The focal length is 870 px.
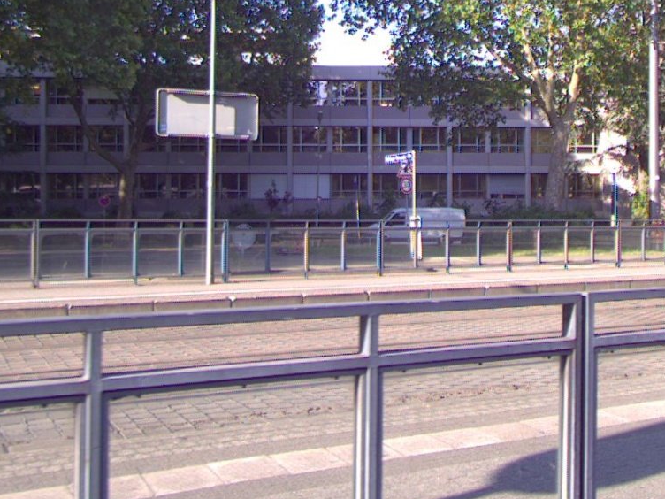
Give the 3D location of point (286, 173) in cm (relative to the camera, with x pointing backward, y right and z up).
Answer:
(-5983, -302, 497)

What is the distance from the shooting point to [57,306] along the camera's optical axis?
34.3 ft

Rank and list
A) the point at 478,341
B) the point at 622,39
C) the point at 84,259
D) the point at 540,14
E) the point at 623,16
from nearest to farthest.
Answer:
the point at 478,341 < the point at 84,259 < the point at 540,14 < the point at 623,16 < the point at 622,39

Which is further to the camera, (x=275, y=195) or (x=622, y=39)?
(x=275, y=195)

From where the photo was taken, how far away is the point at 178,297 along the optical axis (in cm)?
1110

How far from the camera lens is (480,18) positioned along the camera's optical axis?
34641 mm

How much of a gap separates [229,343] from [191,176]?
182 ft

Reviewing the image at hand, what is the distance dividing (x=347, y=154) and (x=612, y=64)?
25.6 m

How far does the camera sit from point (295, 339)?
9.79 m

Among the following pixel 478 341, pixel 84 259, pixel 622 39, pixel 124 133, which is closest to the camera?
pixel 478 341

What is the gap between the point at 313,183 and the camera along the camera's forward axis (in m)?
60.1

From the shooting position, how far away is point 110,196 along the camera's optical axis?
60.1 m

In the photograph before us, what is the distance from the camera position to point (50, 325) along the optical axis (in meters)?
10.5

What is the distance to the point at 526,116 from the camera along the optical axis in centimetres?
5951

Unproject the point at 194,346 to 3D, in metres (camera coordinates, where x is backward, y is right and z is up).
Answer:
(-9.35, -1.42, -0.97)

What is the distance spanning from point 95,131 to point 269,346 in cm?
5388

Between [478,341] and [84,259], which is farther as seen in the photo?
[84,259]

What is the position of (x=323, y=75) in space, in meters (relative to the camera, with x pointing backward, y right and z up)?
(-59.61, -0.60, 11.51)

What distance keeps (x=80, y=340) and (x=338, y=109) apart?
5124 cm

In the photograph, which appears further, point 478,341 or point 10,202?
point 10,202

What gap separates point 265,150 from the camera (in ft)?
196

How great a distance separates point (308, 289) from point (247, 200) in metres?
45.8

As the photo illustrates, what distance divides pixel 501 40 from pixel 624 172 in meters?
28.6
